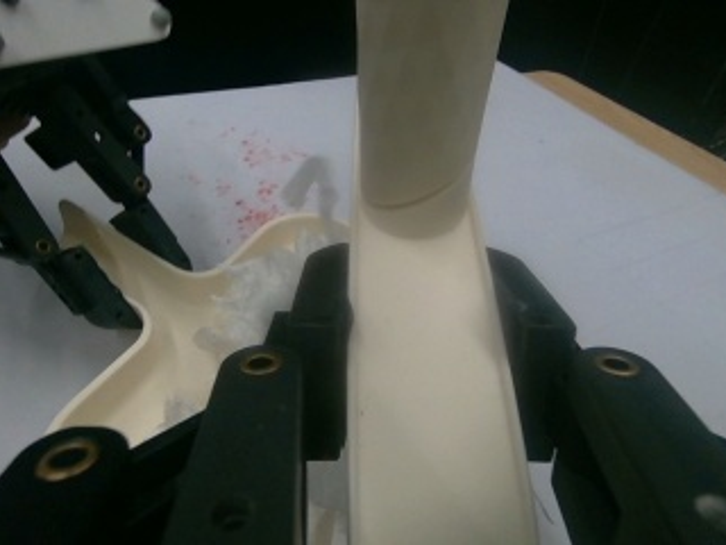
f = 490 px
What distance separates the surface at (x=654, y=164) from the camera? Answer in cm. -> 38.8 centimeters
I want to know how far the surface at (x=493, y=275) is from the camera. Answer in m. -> 0.094 meters
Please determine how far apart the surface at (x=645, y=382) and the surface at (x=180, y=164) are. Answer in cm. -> 32.3 centimeters
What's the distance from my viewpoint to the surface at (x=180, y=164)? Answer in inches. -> 13.1 inches
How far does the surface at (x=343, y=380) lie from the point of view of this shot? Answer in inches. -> 3.2 inches
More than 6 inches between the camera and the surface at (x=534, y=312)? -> Nope
